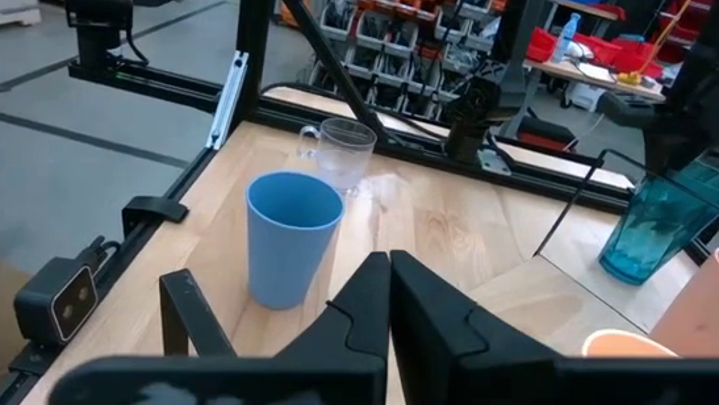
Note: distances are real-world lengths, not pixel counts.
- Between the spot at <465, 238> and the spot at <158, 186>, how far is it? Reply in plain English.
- Straight-line distance, the spot at <158, 186> to the spot at <465, 238>: 63.0 in.
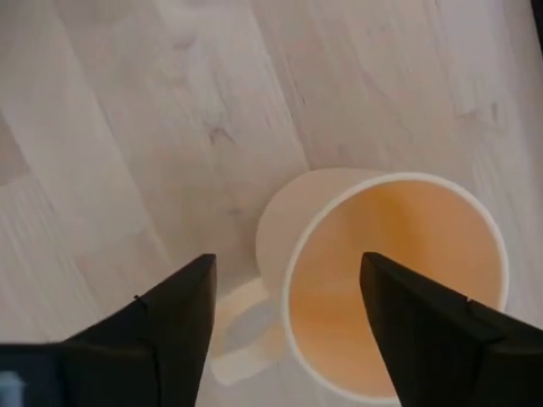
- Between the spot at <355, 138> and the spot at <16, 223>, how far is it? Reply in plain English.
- Straight-line distance, the spot at <16, 223> to the spot at <355, 138>: 7.5 in.
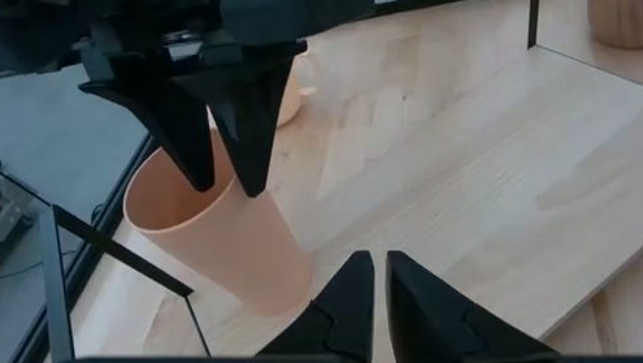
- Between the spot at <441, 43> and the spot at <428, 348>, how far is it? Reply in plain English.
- Straight-line distance, the spot at <428, 348> to the spot at <441, 43>: 20.7 in.
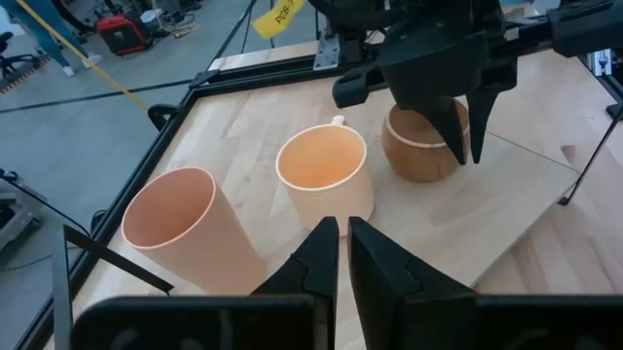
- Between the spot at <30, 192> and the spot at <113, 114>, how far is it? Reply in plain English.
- Straight-line distance, the spot at <113, 114> to the spot at <30, 192>: 35.1 in.
